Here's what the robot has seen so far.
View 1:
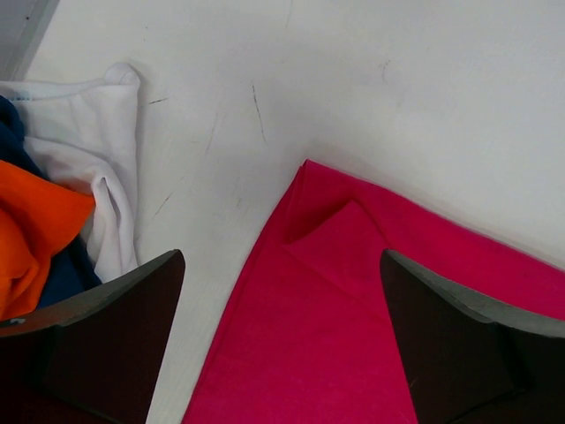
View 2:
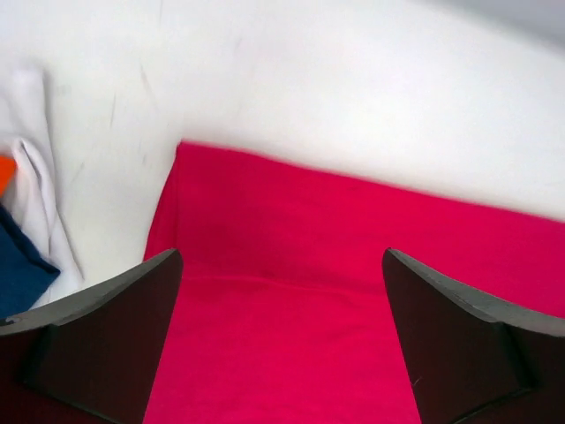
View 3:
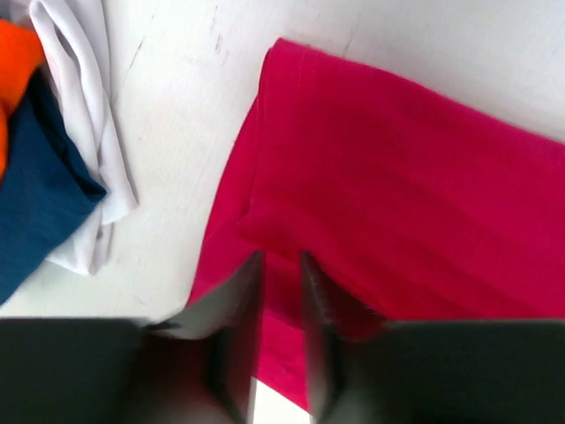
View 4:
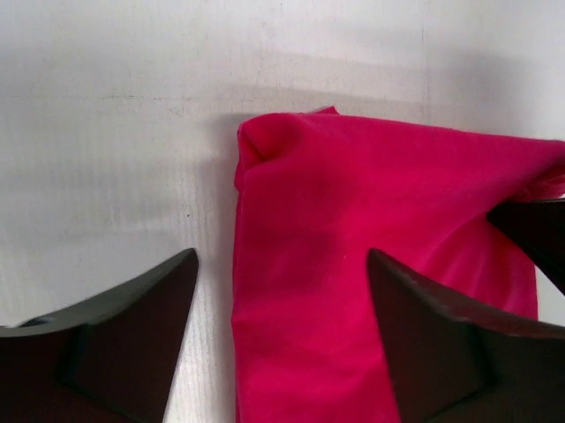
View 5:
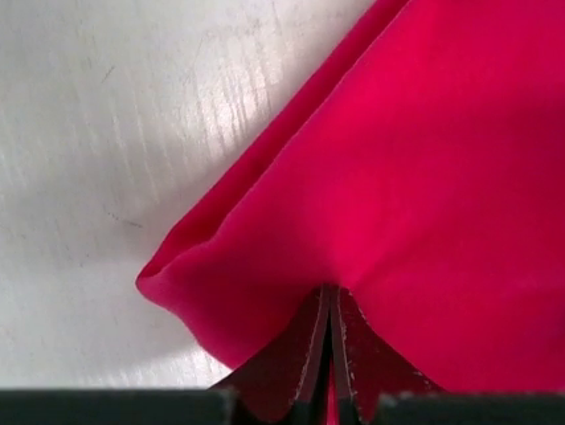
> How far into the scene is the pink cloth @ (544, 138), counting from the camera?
16.2 centimetres or so.
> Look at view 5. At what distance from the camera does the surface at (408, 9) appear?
I'd estimate 14.6 centimetres.
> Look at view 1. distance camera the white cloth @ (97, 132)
24.2 centimetres.
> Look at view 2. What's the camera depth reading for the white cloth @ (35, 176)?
Roughly 27.6 centimetres from the viewpoint.
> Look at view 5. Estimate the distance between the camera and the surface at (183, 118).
Its depth is about 15.0 centimetres.
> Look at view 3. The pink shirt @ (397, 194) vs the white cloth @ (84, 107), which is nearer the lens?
Should be the pink shirt.
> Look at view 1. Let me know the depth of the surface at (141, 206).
About 25.9 centimetres.
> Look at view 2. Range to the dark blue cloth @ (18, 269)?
Roughly 26.0 centimetres from the viewpoint.
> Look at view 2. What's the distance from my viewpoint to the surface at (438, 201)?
34.0 centimetres from the camera.
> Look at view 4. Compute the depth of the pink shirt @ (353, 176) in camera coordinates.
Roughly 15.5 centimetres from the viewpoint.
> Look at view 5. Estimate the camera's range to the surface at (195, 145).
Its depth is about 15.2 centimetres.
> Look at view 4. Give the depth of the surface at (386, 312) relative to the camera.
It's roughly 12.0 centimetres from the lens.
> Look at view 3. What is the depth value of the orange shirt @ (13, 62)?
Maybe 18.1 centimetres.
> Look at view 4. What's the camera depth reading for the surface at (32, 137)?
The camera is 14.4 centimetres from the surface at (32, 137).
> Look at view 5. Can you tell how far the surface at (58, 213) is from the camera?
Close to 14.7 centimetres.
